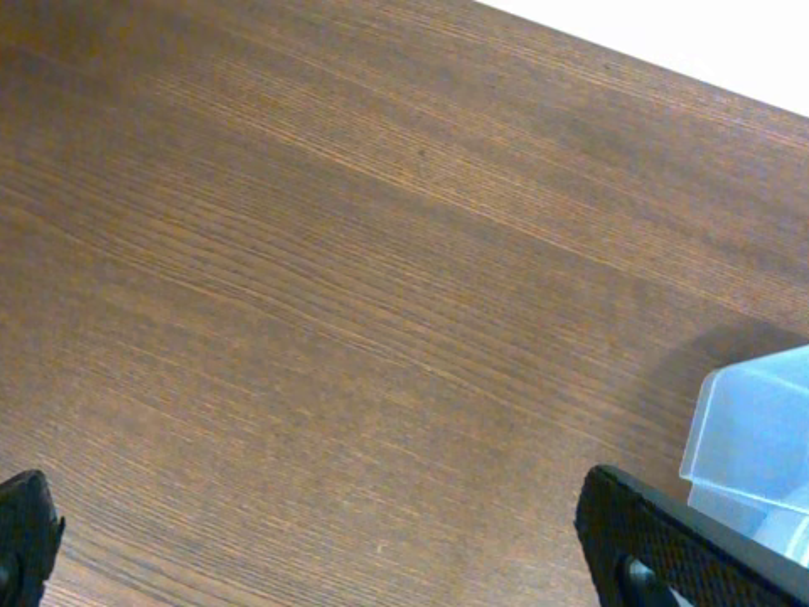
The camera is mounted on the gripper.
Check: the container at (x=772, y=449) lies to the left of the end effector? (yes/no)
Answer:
no
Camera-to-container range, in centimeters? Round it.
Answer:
roughly 31 cm
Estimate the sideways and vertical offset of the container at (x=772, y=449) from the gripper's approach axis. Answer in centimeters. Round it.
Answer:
right by 25 cm / down by 14 cm
